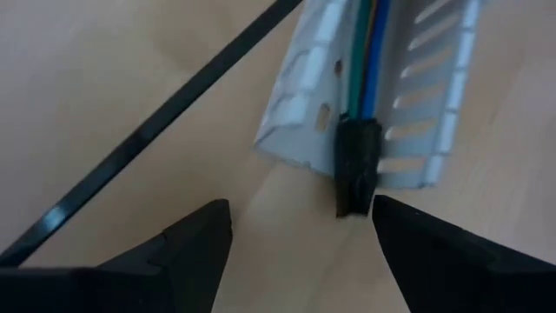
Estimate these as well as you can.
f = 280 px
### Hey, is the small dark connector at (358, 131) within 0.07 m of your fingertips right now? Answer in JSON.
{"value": true}

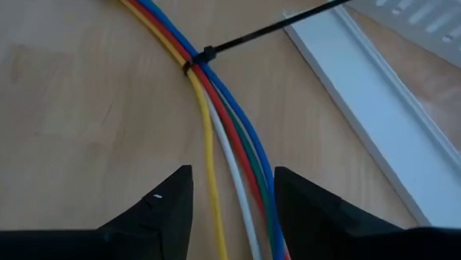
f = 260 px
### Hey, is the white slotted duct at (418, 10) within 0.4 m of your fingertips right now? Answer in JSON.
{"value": true}

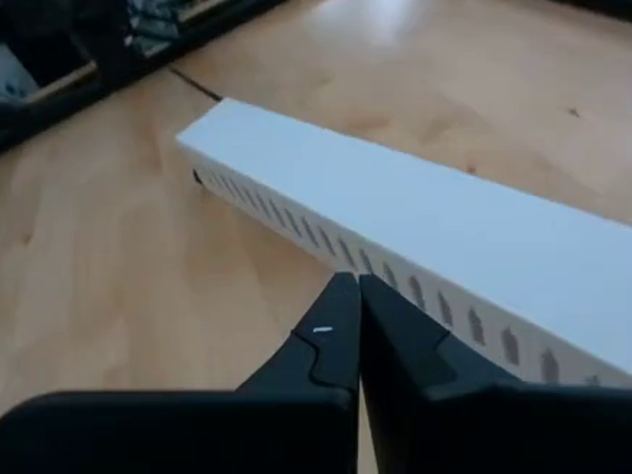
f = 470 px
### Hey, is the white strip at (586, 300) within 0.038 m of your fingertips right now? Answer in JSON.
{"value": false}

